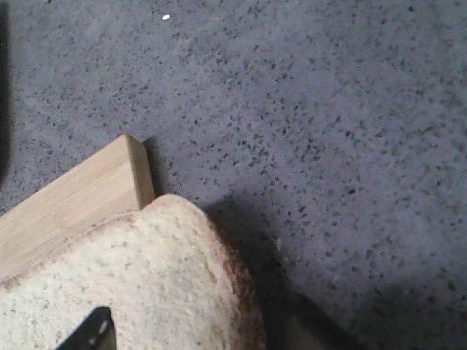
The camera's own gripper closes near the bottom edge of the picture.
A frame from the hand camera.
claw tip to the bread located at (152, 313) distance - 0.06 m.
